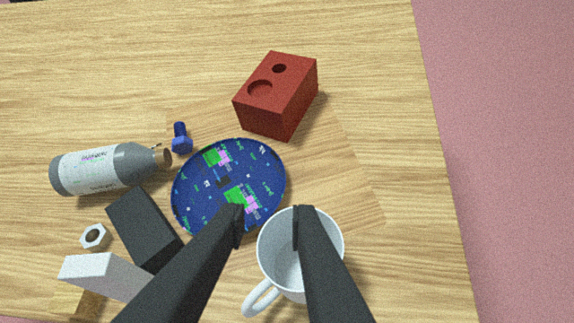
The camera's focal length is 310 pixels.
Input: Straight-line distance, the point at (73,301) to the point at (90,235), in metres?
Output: 0.10 meters
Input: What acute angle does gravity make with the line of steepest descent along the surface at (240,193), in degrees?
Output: 90°
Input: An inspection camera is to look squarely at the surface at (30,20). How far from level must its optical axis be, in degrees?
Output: 90°
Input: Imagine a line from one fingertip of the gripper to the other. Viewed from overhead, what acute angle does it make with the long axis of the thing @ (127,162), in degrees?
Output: 8°
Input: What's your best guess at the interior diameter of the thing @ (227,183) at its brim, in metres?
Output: 0.16 meters
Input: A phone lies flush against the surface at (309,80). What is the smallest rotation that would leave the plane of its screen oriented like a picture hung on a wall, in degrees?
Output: 0°
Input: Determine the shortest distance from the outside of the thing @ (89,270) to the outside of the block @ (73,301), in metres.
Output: 0.05 meters
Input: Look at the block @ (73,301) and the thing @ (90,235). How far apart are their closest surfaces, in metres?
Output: 0.04 meters
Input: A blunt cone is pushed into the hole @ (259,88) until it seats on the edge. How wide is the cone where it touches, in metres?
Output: 0.04 meters
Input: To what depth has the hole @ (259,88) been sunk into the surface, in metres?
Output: 0.01 meters
